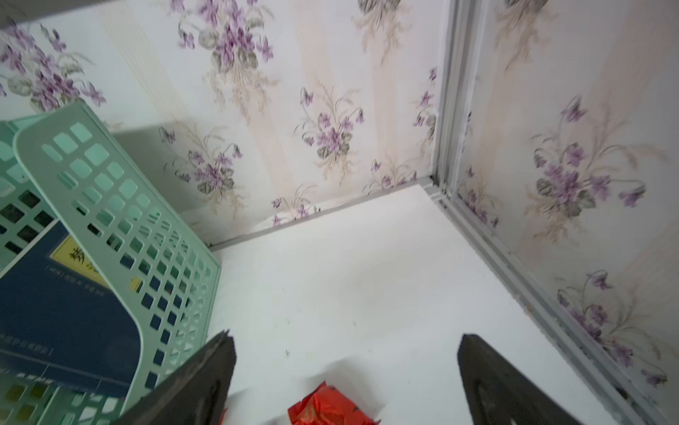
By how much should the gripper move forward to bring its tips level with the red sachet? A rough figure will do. 2 in from the fingertips.
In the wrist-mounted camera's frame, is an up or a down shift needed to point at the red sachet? Move the hand down.
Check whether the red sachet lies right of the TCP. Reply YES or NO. NO
